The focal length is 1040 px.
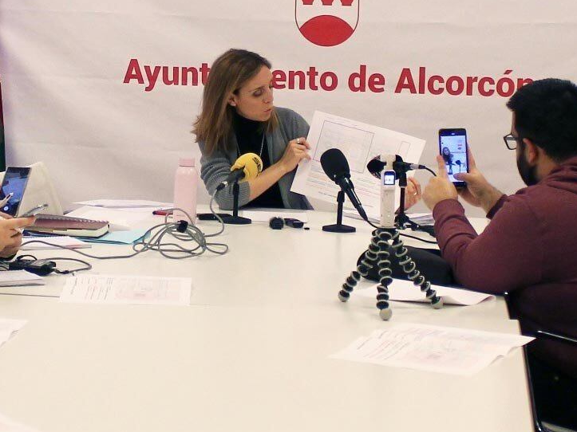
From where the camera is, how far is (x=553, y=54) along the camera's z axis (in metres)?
4.61

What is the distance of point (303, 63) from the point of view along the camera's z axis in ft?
15.2

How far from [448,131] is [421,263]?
0.94m

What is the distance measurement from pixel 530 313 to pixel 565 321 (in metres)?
0.08

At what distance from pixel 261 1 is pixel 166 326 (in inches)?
110

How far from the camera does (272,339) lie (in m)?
2.02

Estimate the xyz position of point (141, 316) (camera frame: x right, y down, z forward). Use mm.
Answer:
(-305, 210, 2151)

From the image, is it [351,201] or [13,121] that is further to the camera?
[13,121]

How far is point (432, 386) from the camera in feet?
5.76

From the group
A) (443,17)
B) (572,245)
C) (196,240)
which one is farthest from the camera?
(443,17)

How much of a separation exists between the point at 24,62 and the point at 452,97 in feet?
6.33

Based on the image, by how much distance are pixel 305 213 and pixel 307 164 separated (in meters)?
0.36

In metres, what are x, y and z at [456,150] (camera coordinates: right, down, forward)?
(0.60, -0.23, 3.76)

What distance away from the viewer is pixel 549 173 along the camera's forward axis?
2665 millimetres

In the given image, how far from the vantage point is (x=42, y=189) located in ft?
11.3

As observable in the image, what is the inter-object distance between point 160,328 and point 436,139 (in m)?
2.83

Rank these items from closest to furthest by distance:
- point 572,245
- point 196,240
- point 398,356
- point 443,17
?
point 398,356 → point 572,245 → point 196,240 → point 443,17

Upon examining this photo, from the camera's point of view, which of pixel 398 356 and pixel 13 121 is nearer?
pixel 398 356

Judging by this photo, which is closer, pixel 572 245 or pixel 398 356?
pixel 398 356

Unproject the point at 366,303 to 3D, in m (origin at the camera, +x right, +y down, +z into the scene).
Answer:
(0.18, 0.20, 2.38)

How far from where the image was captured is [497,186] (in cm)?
466

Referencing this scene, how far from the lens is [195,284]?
2.51m

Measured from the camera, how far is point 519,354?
1.96 metres
